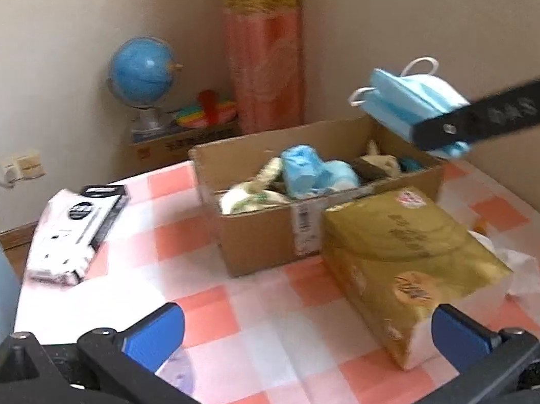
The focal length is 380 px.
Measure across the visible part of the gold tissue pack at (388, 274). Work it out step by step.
True size ≈ 10.9 cm
Opposite edges: (352, 306), (454, 219)
Size in pixels = sqrt((454 - 352)^2 + (306 - 219)^2) = 134 px
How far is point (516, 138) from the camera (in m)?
0.415
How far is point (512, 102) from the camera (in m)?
0.128
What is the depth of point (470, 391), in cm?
6.5
